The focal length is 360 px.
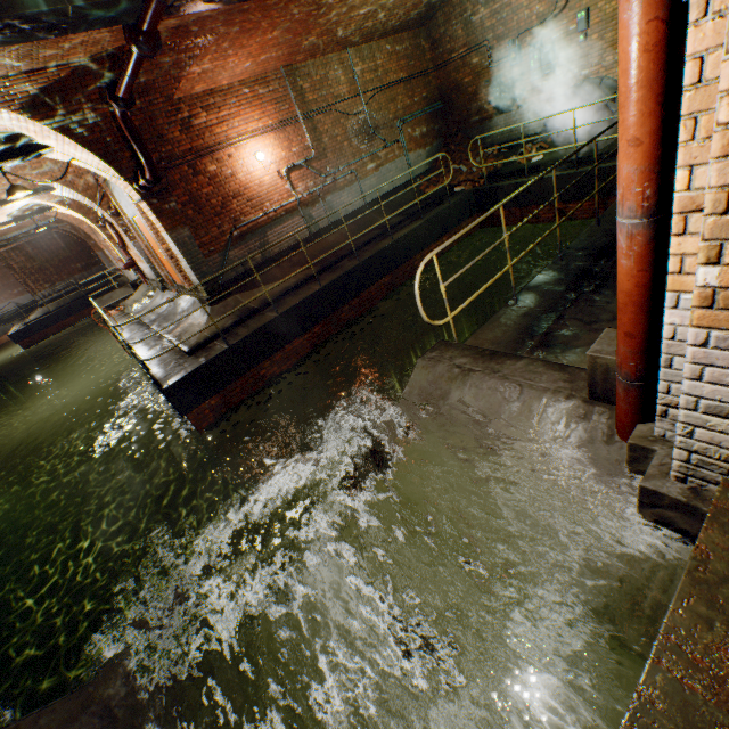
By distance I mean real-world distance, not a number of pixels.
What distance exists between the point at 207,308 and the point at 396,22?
944cm

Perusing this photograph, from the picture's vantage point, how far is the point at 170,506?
12.0 metres

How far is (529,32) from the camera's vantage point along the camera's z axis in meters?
9.70

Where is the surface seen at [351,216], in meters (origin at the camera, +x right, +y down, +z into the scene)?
(-0.40, -4.50, 11.11)

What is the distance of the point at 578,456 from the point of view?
268 centimetres

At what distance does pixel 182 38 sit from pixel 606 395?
8.13 metres

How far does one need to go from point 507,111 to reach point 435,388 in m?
11.5

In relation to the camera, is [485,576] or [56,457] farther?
[56,457]

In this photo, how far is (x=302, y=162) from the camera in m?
9.80

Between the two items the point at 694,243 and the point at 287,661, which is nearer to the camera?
the point at 694,243

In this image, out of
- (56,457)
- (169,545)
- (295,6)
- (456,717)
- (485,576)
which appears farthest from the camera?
(56,457)

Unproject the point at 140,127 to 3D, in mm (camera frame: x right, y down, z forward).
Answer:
(-4265, -4525, 6945)

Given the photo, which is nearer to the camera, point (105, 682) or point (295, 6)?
point (105, 682)

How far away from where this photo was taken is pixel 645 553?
2.16 meters

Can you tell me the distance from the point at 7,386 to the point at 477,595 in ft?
114

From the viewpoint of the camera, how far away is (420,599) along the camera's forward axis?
2.55m

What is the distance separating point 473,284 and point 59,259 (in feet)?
96.0

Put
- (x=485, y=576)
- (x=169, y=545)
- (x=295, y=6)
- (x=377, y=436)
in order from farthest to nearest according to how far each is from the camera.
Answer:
(x=169, y=545), (x=295, y=6), (x=377, y=436), (x=485, y=576)

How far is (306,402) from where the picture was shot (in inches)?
352

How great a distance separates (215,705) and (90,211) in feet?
59.6

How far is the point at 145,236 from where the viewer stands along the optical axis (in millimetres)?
10656

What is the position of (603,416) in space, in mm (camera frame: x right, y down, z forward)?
(1758, 382, 2686)

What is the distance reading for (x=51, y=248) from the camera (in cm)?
2559
